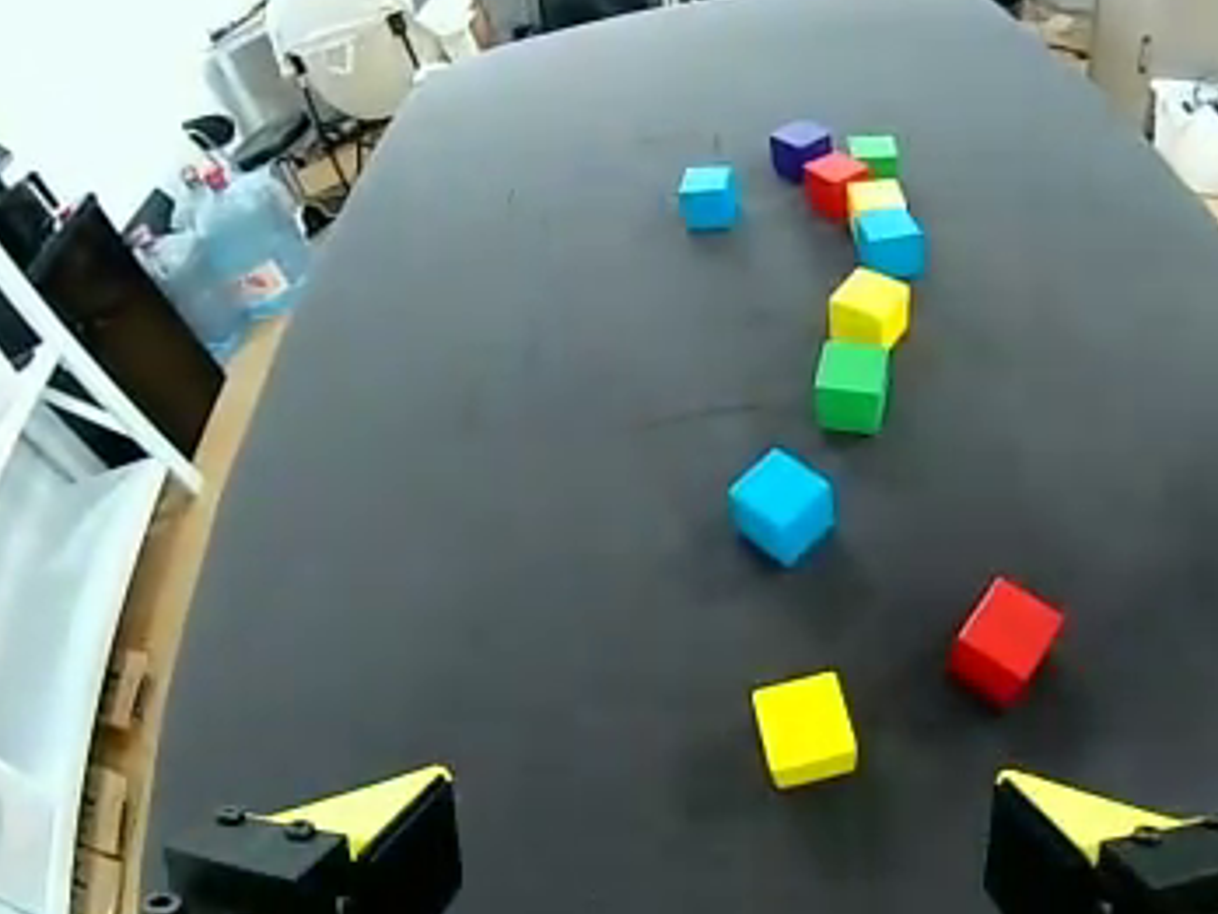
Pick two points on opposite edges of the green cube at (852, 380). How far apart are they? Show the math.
Physical size ≈ 4.0 cm
Edge pixels: (852, 344), (852, 432)
Size in pixels = 432 − 344 = 88 px
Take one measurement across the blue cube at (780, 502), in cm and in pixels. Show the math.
Physical size ≈ 4.0 cm
Edge pixels: (748, 470), (817, 539)
Size in pixels = √((817 − 748)² + (539 − 470)²) = 98 px
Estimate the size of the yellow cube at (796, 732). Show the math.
Physical size ≈ 3.1 cm
Edge pixels: (761, 741), (849, 719)
Size in pixels = √((849 − 761)² + (741 − 719)²) = 91 px
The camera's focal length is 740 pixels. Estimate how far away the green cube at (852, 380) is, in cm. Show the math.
Depth = focal length × physical size / size in pixels = 740 × 4.0 / 88 = 33.6 cm
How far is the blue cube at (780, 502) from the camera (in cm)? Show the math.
Depth = focal length × physical size / size in pixels = 740 × 4.0 / 98 = 30.2 cm
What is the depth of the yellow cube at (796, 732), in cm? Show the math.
Depth = focal length × physical size / size in pixels = 740 × 3.1 / 91 = 25.2 cm
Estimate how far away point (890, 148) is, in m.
0.427
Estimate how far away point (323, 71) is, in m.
1.500
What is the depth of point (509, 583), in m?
0.327
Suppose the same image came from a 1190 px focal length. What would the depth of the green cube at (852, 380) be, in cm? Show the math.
Depth = focal length × physical size / size in pixels = 1190 × 4.0 / 88 = 54.1 cm
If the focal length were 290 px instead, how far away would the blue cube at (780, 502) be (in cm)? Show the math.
Depth = focal length × physical size / size in pixels = 290 × 4.0 / 98 = 11.8 cm
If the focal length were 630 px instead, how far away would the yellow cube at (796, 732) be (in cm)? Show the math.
Depth = focal length × physical size / size in pixels = 630 × 3.1 / 91 = 21.5 cm
